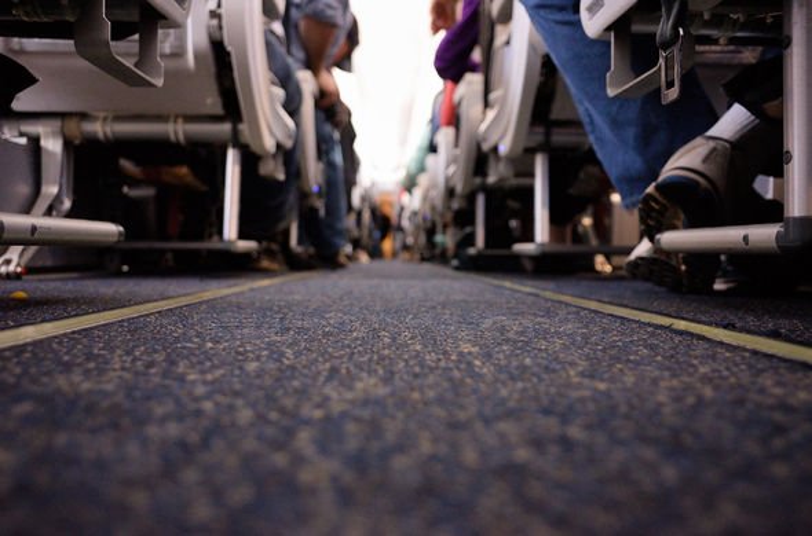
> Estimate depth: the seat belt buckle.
583 millimeters
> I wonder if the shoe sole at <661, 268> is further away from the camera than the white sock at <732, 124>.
yes
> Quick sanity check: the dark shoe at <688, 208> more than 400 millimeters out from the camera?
yes
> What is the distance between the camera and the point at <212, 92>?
1022 millimeters
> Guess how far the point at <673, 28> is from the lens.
566 millimeters
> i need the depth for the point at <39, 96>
1016 millimeters
